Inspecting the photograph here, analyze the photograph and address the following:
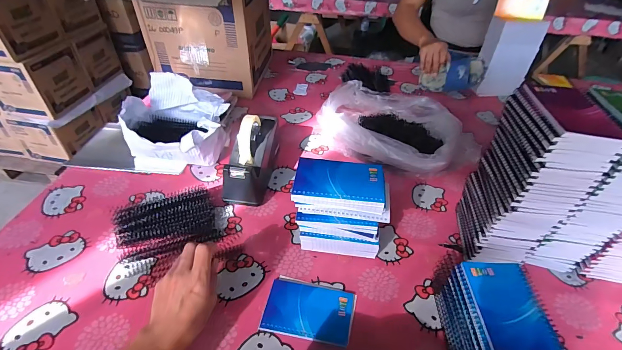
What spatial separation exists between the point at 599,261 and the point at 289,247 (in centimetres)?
53.2

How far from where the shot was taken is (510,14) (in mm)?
897

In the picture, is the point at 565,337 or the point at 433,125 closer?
the point at 565,337

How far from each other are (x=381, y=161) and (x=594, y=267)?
1.384 ft

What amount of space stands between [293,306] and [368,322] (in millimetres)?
116

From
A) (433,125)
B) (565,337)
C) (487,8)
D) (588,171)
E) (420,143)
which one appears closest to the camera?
(588,171)

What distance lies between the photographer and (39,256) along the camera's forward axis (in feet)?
1.792

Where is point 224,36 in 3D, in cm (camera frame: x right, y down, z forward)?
(-23.2, -37.4, 87.7)

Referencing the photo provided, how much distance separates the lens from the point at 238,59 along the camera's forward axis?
2.994ft

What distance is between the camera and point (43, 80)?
67.48 inches

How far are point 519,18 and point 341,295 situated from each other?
930 millimetres

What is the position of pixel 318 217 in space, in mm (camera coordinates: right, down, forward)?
(13, 69, 506)

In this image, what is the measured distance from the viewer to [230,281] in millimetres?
518

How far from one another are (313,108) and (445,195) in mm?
456

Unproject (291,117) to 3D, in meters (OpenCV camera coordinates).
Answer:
(-0.053, -0.162, 0.911)

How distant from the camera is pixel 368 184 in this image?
1.515 ft

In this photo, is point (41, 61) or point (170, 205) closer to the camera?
point (170, 205)

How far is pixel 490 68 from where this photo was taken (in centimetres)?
100.1

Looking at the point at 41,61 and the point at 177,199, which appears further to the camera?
the point at 41,61

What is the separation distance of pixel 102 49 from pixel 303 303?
7.353 feet

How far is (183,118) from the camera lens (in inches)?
31.59

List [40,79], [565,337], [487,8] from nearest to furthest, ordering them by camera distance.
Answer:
[565,337] < [487,8] < [40,79]

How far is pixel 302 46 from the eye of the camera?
252.2cm
